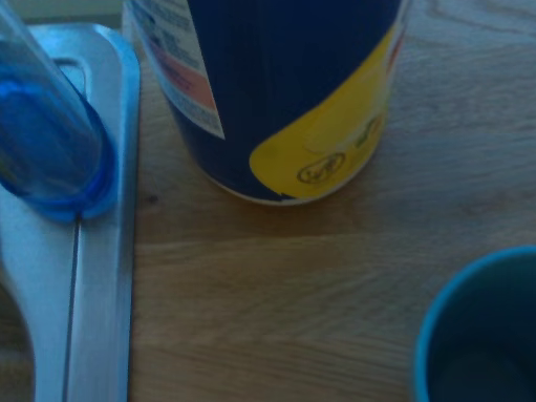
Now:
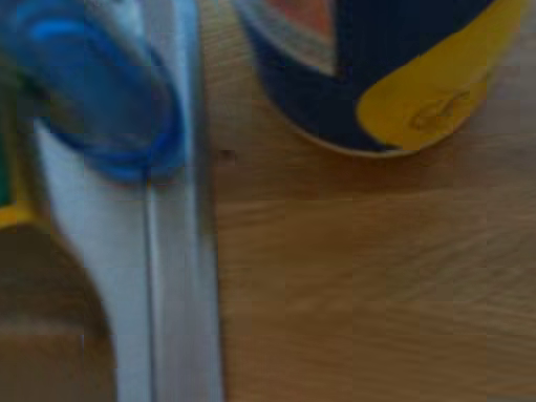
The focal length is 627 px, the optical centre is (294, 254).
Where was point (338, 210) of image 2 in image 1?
[242, 251]
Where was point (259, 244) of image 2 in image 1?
[172, 280]
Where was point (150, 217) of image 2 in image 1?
[78, 256]
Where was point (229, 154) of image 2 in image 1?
[150, 202]
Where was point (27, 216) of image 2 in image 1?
out of view
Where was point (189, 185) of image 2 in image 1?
[116, 226]
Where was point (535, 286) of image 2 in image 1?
[407, 319]
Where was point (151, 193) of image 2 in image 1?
[82, 234]
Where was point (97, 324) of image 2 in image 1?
[26, 348]
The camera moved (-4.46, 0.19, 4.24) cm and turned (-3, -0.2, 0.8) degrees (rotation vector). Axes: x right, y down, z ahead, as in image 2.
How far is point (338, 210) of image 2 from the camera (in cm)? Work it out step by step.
Same point in image 1: (242, 251)
Lens distortion: small
With the camera's turn undone = (242, 251) rotated by (3, 0.2, -0.8) degrees = (244, 219)
Shift in x = 244 - 338 = -94 px
Pixels from centre = 244 - 294 = -50 px
Depth = (focal length * move right - pixels from centre * move ahead) / shift = (627 * (-4.46) - (-50) * 4.24) / (-94) = (-2796.42 - (-212)) / (-94) = -2584.42 / (-94) = 27.5 cm
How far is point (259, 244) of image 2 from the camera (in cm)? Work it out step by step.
Same point in image 1: (172, 280)
Lens distortion: small
With the camera's turn undone = (172, 280) rotated by (3, 0.2, -0.8) degrees = (175, 249)
Shift in x = 175 - 259 = -84 px
Pixels from centre = 175 - 294 = -119 px
Depth = (focal length * move right - pixels from centre * move ahead) / shift = (627 * (-4.46) - (-119) * 4.24) / (-84) = (-2796.42 - (-504.56)) / (-84) = -2291.86 / (-84) = 27.3 cm
